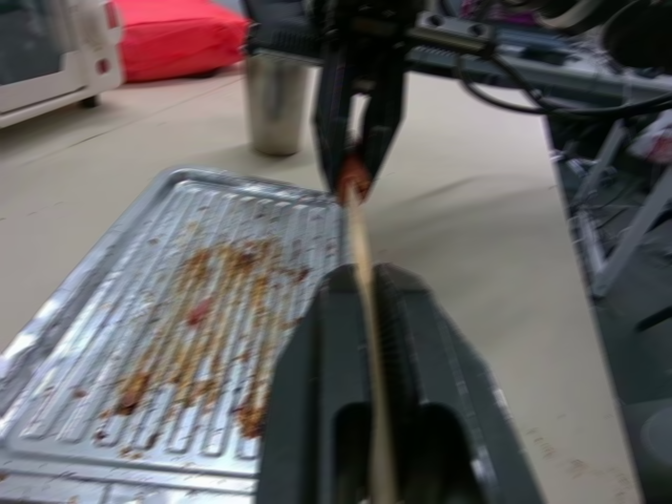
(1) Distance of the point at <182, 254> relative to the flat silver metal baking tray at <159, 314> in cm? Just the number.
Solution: 4.7
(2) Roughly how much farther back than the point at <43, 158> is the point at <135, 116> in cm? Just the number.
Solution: 9.4
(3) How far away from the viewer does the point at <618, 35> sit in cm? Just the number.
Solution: 26.6
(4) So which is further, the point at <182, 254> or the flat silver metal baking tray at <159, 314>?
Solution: point at <182, 254>
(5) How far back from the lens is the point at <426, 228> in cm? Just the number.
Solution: 29.5
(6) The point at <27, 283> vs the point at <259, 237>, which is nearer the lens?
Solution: point at <27, 283>
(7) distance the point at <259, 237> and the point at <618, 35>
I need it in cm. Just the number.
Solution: 26.5
